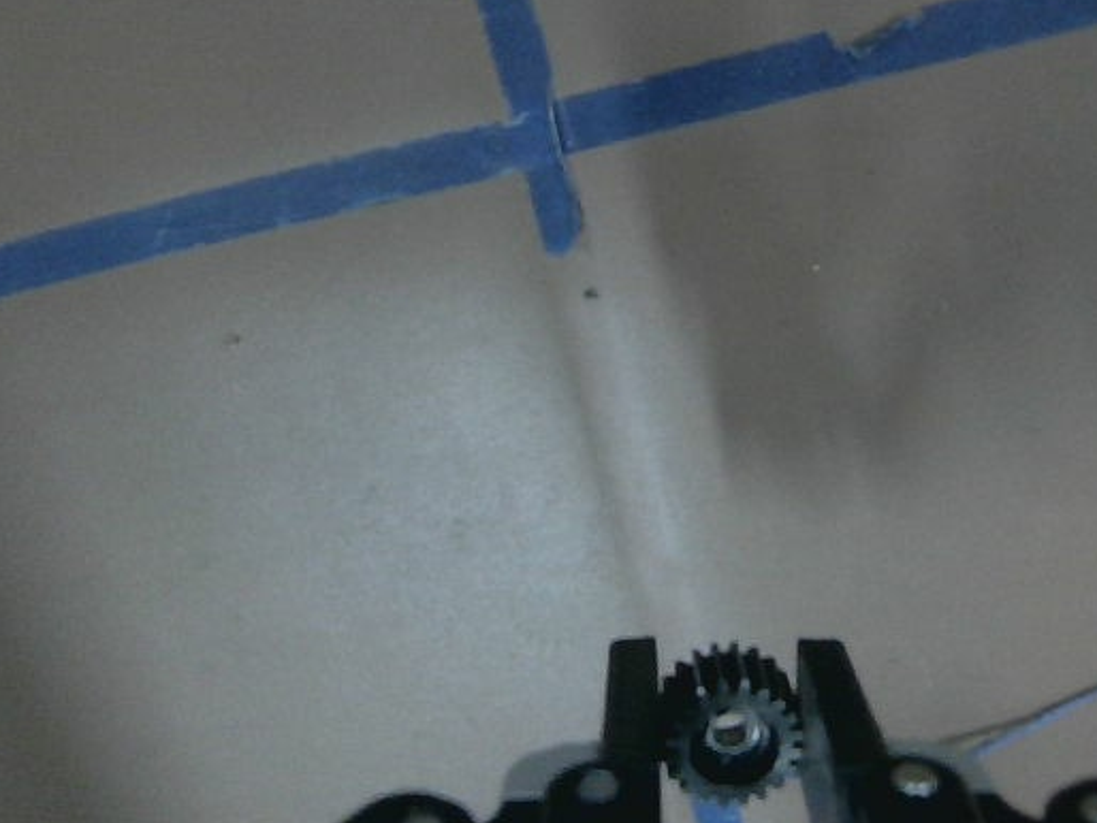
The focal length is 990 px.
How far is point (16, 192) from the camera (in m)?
0.19
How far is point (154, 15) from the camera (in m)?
0.18
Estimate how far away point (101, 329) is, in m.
0.20
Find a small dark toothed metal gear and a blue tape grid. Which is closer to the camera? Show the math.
Small dark toothed metal gear: pixel (730, 717), depth: about 14.0 cm
Blue tape grid: pixel (547, 131), depth: about 18.3 cm
Comparison: 14.0 < 18.3
Answer: small dark toothed metal gear
